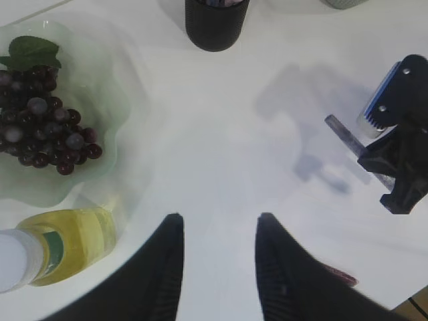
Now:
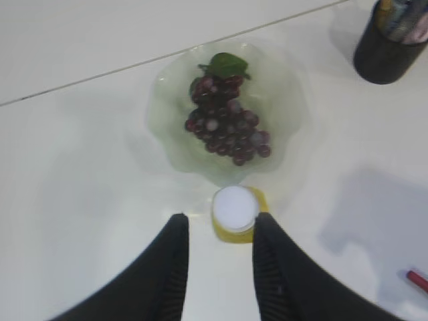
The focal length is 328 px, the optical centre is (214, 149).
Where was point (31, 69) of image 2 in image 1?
out of view
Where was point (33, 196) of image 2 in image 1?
out of view
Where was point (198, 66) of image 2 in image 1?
out of view
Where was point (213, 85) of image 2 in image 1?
[14, 80]
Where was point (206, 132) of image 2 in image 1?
[8, 145]
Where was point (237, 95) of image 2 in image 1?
[54, 87]
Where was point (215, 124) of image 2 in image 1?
[17, 132]
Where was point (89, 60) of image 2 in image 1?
out of view
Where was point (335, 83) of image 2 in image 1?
[171, 57]
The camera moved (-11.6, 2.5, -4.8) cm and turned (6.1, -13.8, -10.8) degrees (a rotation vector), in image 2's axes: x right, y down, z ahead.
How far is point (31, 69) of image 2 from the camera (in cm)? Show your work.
In image 1: out of view, so can't triangulate
Estimated depth: about 59.7 cm
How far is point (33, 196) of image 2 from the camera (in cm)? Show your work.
In image 1: out of view, so can't triangulate
Estimated depth: about 52.9 cm
